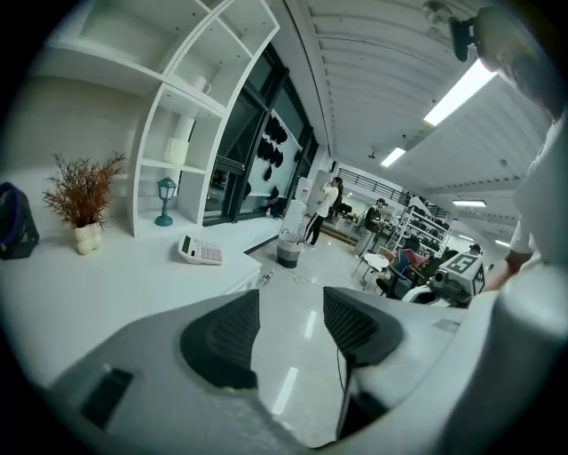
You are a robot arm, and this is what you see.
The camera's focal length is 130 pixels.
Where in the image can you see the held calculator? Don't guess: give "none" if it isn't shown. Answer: none
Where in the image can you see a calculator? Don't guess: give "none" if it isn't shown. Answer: (201, 251)
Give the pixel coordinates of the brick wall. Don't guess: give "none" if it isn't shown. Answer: none
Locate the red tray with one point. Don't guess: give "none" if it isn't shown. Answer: none
